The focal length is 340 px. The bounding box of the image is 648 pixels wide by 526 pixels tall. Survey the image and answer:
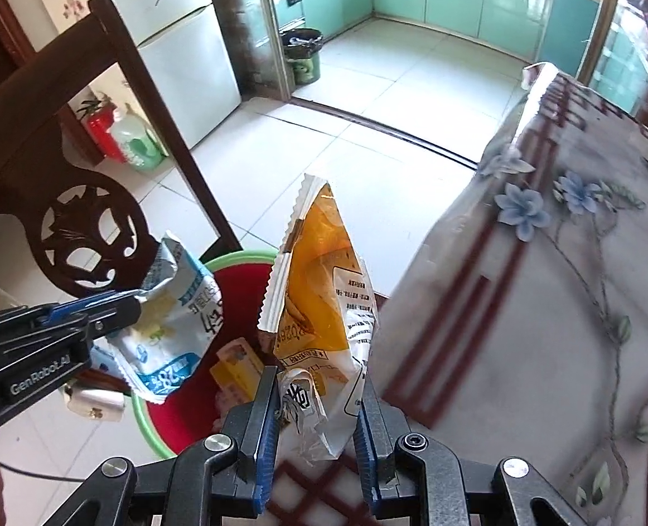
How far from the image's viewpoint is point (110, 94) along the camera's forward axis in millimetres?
1258

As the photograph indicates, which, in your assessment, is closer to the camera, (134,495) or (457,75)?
(134,495)

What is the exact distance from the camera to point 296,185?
1.324 m

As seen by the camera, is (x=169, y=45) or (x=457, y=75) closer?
(x=169, y=45)

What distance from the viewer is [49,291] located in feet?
3.912

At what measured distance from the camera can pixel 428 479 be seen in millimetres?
61

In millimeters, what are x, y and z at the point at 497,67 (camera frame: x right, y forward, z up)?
(1133, 1766, 1298)

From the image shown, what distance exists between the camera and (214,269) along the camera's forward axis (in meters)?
0.372

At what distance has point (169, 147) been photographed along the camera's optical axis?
0.430 m

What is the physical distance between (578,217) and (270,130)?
146.4 cm

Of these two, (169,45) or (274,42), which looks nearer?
(169,45)

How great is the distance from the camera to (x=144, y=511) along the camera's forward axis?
2.19 inches

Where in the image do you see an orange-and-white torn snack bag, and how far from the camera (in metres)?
(319, 310), 0.098 metres

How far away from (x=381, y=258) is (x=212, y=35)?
1.224 meters

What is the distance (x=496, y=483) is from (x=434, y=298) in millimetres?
193

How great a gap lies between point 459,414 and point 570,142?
35.8 cm

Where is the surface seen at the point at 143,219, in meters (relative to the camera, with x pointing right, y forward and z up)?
(-0.262, 0.446, 0.067)

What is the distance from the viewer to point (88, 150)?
4.997ft
